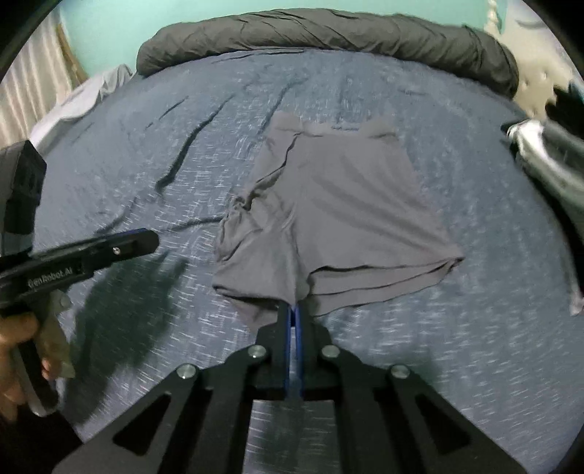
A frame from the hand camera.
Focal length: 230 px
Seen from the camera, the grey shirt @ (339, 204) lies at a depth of 8 inches.
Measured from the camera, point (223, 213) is 8 inches away.
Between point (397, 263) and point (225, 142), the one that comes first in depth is point (397, 263).
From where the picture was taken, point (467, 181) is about 8 inches away.
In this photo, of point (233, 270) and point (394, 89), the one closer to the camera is point (233, 270).
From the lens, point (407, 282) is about 6 inches away.
